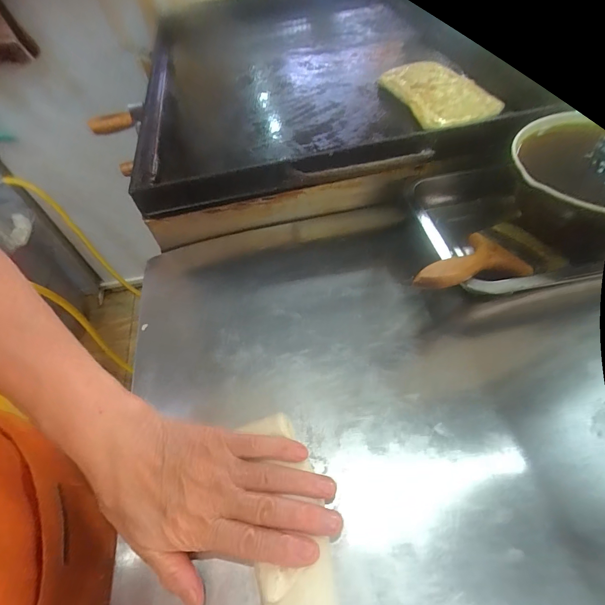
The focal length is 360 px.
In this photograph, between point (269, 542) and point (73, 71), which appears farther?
point (73, 71)

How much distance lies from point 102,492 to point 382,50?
67.6 cm

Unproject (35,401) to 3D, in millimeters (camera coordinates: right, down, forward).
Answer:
(-167, 62, 224)

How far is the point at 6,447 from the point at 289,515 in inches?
9.23

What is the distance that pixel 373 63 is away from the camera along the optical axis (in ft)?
1.939

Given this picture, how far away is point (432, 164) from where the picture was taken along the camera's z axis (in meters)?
0.421

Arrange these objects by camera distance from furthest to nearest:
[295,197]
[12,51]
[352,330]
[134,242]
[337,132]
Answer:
[134,242]
[12,51]
[337,132]
[295,197]
[352,330]

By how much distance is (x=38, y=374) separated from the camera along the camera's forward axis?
0.226 m

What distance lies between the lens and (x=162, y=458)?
0.800 ft

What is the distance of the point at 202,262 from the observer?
479 millimetres

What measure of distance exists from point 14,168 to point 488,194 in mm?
1248

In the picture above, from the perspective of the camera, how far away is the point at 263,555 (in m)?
0.228

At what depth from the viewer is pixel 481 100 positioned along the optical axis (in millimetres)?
432

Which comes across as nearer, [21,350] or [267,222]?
[21,350]

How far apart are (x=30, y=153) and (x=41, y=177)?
0.220 ft

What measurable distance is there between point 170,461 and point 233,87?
2.045ft

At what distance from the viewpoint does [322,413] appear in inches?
12.03

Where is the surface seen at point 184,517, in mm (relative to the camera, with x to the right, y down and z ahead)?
(-77, 141, 234)

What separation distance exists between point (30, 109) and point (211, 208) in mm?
943

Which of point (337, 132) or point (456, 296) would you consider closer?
point (456, 296)

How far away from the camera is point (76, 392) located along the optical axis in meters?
0.232

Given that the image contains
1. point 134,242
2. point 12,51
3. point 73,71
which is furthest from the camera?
point 134,242

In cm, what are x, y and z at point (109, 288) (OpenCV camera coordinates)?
(-79.1, -5.9, 147.3)
